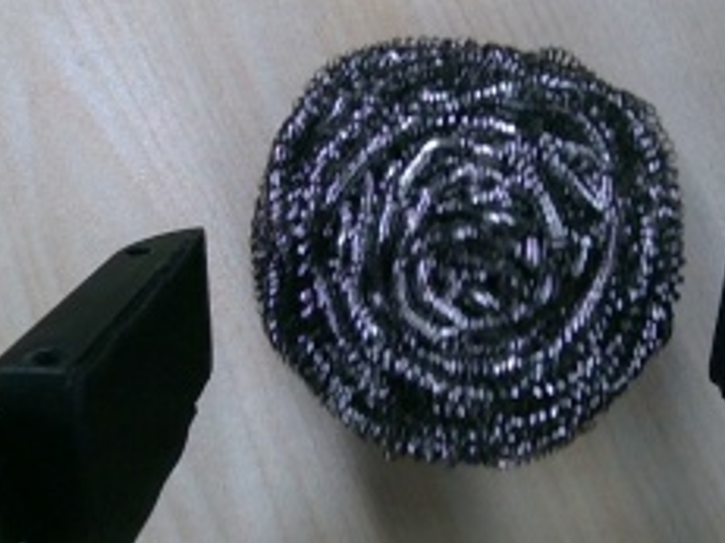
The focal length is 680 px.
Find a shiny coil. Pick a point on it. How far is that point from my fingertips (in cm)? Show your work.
Where the fingertips would meet: at (448, 255), depth ≈ 11.2 cm
Shiny coil: at (466, 224), depth ≈ 8.3 cm
Forward = object depth - fingertip depth = 8.3 - 11.2 = -2.9 cm
Right of the fingertips ≈ 0.0 cm
Down from the fingertips ≈ -0.6 cm
Straight-line distance = √(forward² + right² + down²) = √((-2.9)² + 0.0² + (-0.6)²) = 3.0 cm
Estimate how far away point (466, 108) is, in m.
0.084
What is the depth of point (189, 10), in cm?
12.7
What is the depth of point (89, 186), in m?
0.128
